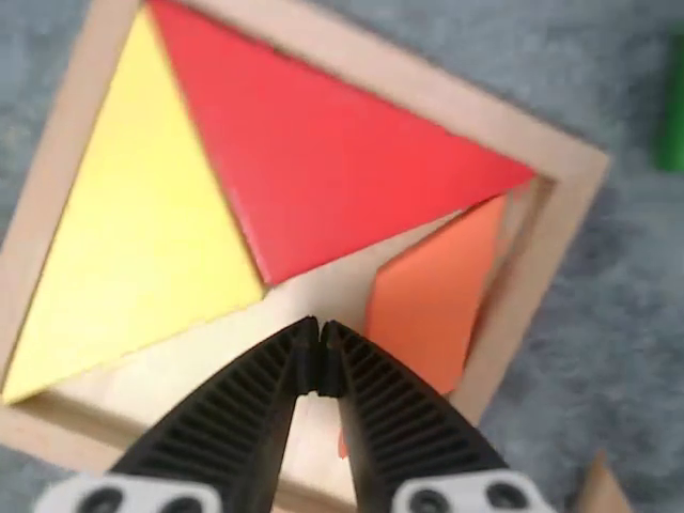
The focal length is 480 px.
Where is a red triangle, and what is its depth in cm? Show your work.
Pixel: (328, 170)
Edge pixels: (258, 265), (343, 84)
Size in pixels = sqrt((343 - 258)**2 + (265 - 84)**2) = 200 px
True size ~ 4.6 cm
Depth = focal length * true size / size in pixels = 480 * 4.6 / 200 = 11.0 cm
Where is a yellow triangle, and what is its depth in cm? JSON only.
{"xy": [148, 262], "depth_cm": 11.4}
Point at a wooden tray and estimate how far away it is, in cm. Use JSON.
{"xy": [79, 424], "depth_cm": 12.2}
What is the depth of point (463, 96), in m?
0.109
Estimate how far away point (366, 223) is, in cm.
11.4
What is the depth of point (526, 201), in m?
0.117
